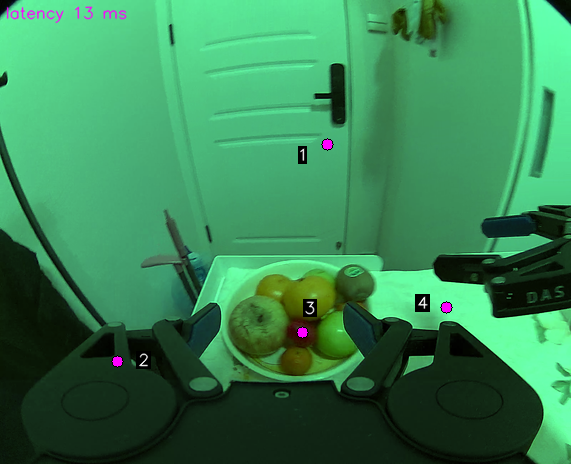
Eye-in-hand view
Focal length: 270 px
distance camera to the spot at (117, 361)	6 centimeters
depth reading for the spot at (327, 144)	114 centimeters
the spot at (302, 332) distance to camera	28 centimeters
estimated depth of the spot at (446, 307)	35 centimeters
